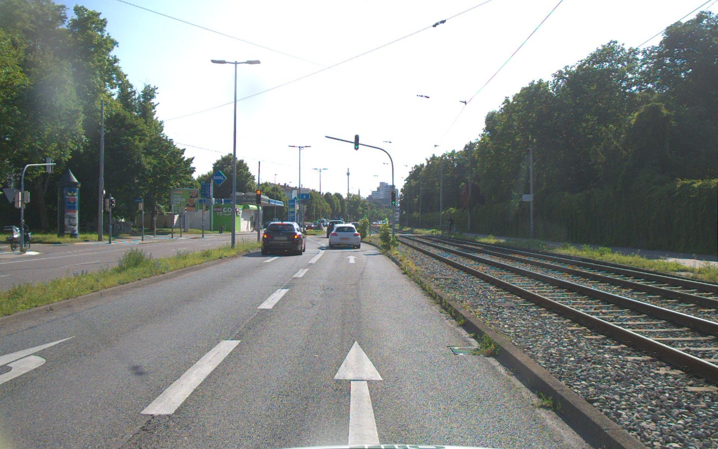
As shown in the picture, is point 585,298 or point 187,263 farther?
point 187,263

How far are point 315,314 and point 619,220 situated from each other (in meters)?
26.4

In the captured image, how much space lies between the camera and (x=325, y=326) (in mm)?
9403

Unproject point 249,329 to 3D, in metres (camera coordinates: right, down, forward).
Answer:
(-1.74, 1.55, 9.10)

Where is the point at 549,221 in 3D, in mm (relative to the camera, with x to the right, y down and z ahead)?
(13261, 26, 43377)

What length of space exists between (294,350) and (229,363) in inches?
41.0

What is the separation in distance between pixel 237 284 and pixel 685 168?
24.3 m

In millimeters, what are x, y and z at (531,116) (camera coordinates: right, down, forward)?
(12785, -7635, 46295)

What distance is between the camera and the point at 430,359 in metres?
7.19

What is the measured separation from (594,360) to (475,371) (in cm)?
135

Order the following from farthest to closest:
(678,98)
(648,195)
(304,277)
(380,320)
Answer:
(678,98), (648,195), (304,277), (380,320)

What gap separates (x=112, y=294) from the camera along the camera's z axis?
12497mm

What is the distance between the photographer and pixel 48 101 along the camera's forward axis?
158 ft

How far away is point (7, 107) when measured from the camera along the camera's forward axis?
4596cm

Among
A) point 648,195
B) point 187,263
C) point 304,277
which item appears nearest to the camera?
point 304,277

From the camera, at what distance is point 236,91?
28.8 meters

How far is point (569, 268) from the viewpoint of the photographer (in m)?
21.7

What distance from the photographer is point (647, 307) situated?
457 inches

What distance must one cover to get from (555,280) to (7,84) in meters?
47.0

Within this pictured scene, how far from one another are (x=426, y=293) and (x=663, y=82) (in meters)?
34.7

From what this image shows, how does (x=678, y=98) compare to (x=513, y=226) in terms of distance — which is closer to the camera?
(x=678, y=98)

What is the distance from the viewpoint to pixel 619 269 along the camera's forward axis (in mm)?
20214

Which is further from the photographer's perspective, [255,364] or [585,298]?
[585,298]
